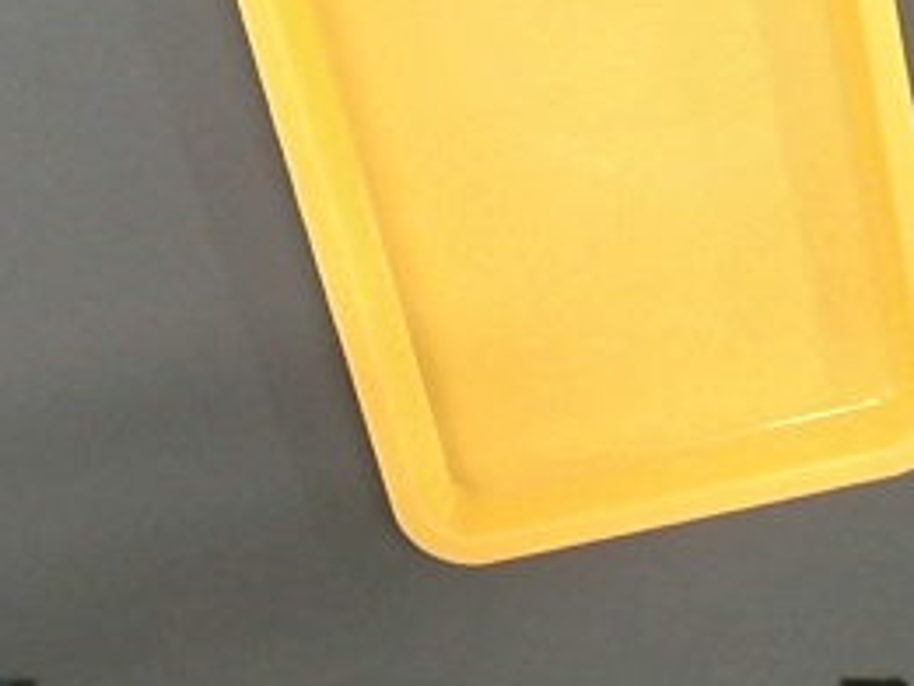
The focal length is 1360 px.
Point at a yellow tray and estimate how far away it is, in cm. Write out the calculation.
Position in the image: (576, 19)
Endpoints: (309, 228), (903, 80)
Size in the image = √((903 − 309)² + (228 − 80)²) = 612 px
Actual size ≈ 26.4 cm
Distance = focal length × actual size / size in the image = 1360 × 26.4 / 612 = 58.7 cm
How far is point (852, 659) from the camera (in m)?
0.681
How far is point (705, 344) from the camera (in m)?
0.637
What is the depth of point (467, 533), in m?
0.642
